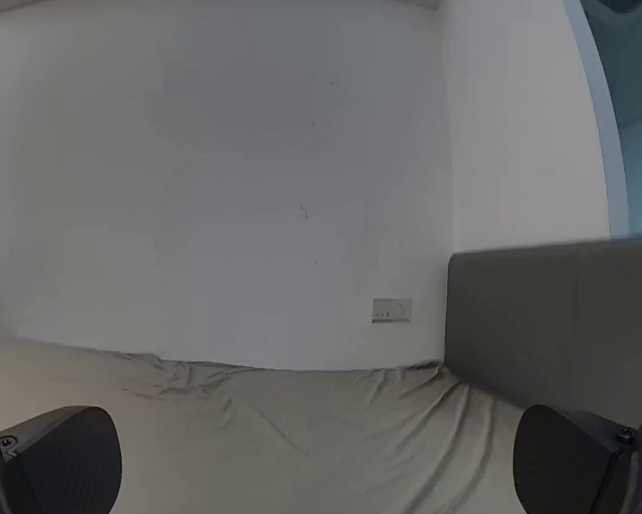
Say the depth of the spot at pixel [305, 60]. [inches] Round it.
around 57 in
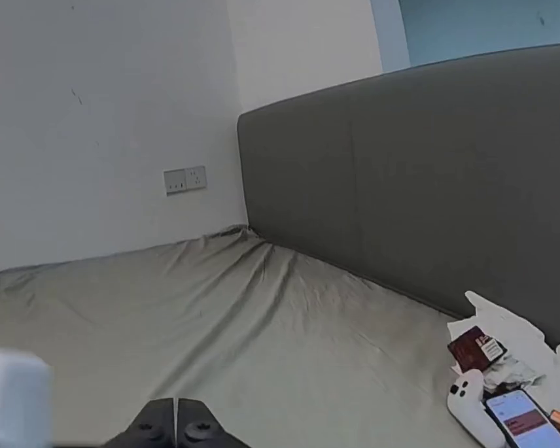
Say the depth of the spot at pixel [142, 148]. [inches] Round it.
around 54 in
